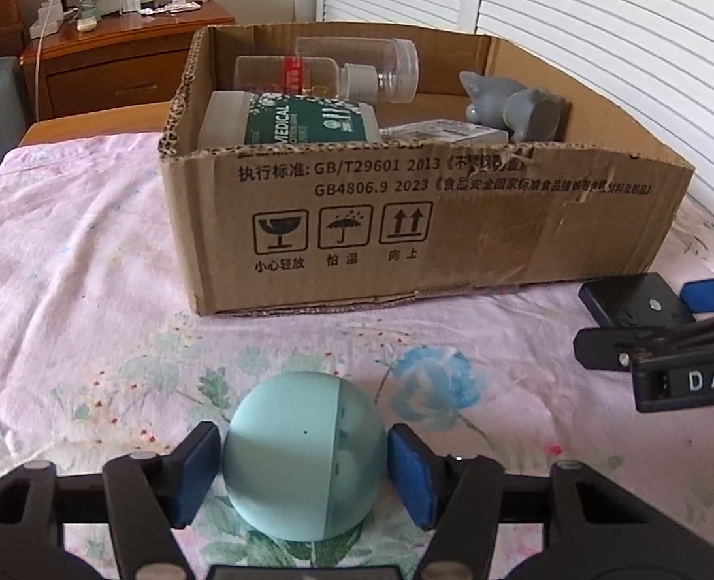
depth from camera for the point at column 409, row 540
13.8 centimeters
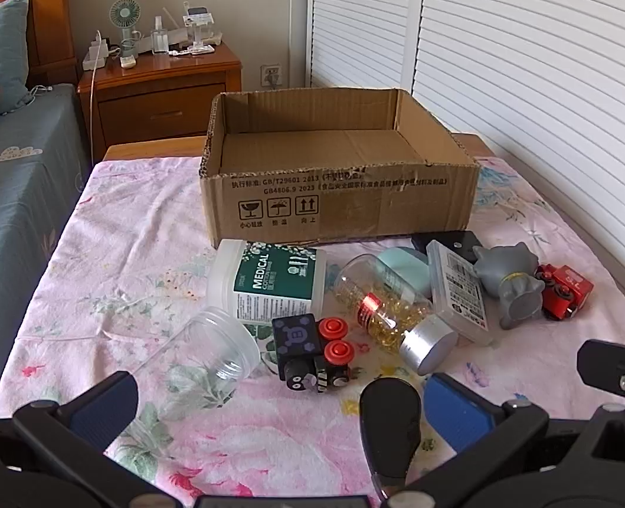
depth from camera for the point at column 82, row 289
34.5 centimeters
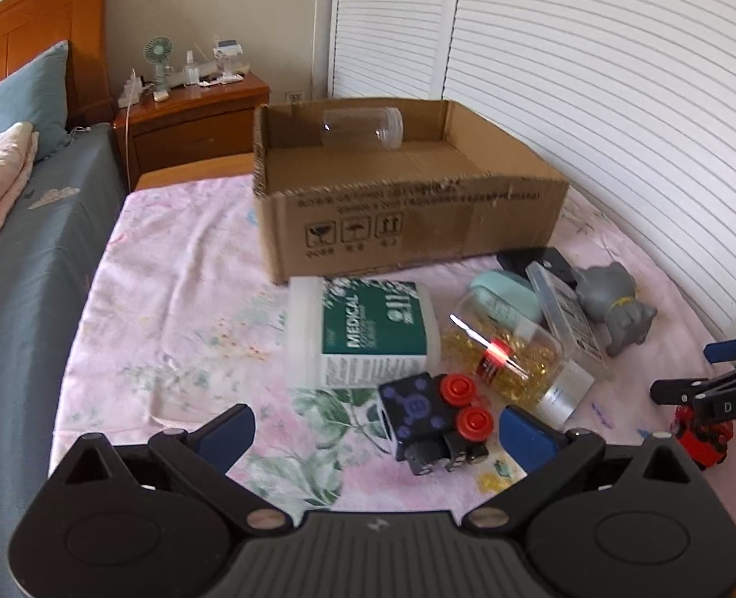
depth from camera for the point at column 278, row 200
22.1 centimeters
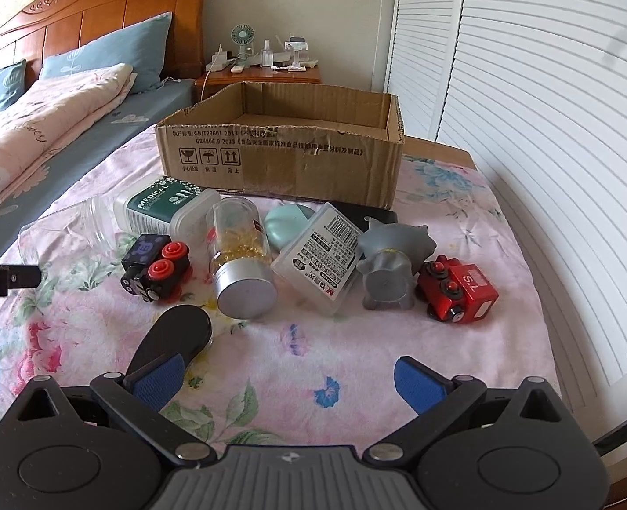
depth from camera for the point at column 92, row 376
17.1 centimeters
